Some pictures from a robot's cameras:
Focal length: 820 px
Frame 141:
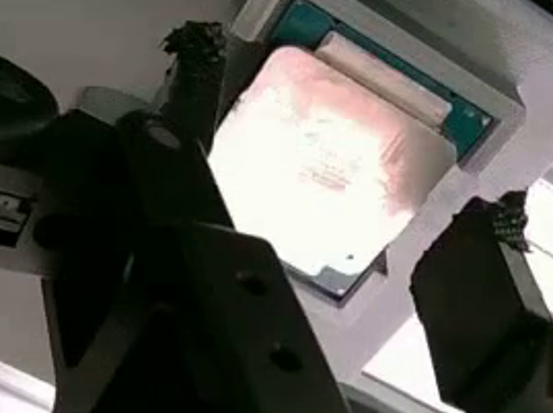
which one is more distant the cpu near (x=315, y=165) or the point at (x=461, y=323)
cpu near (x=315, y=165)
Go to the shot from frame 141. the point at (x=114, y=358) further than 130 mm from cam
no
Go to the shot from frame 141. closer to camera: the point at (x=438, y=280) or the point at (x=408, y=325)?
point at (x=438, y=280)
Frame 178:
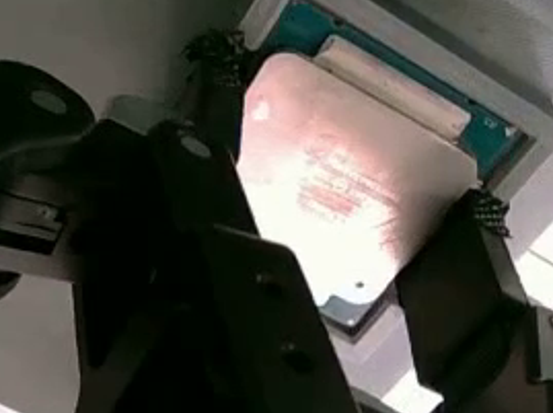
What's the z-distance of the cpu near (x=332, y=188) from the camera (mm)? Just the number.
143
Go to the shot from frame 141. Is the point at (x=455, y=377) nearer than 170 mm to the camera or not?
yes
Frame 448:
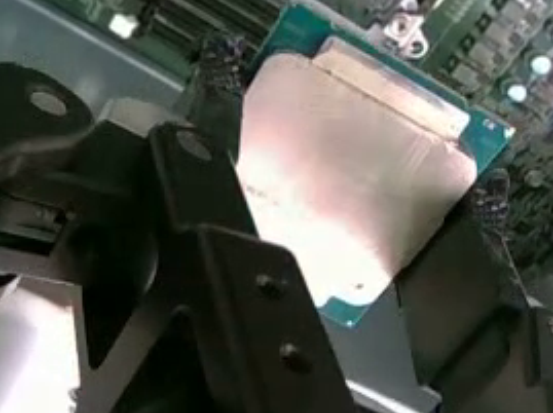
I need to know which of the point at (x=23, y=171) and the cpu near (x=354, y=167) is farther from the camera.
cpu near (x=354, y=167)
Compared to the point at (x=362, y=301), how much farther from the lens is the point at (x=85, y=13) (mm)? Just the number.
172
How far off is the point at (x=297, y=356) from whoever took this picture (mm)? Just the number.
80
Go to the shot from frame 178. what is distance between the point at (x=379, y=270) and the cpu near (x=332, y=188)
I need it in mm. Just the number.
20
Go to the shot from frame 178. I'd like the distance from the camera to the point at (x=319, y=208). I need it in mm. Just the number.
145
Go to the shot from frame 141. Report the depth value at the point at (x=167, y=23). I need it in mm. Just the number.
166
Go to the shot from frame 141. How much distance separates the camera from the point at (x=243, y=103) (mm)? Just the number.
158
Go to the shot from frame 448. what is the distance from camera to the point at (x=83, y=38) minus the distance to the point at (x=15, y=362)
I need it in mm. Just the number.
-68
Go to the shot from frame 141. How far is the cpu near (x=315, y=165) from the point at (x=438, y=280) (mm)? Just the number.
36
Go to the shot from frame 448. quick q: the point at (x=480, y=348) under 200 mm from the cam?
yes
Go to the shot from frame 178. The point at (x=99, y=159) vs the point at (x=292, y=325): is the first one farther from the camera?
yes
